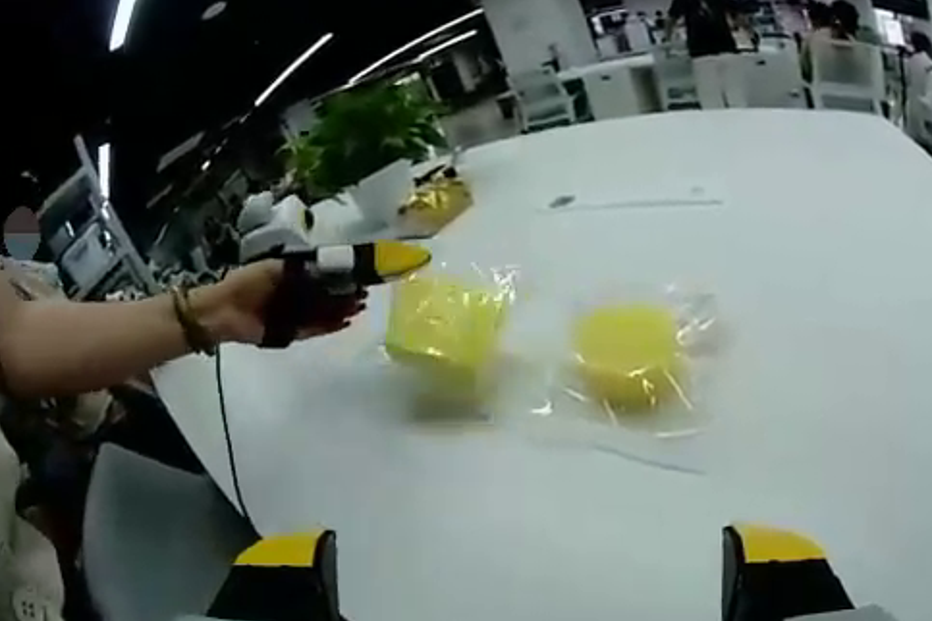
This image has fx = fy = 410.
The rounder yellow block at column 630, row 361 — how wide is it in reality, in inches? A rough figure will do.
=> 3 in
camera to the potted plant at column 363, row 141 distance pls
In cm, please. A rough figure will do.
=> 71 cm
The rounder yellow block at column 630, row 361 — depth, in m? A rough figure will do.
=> 0.27 m
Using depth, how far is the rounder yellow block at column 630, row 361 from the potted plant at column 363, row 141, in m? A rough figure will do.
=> 0.75 m
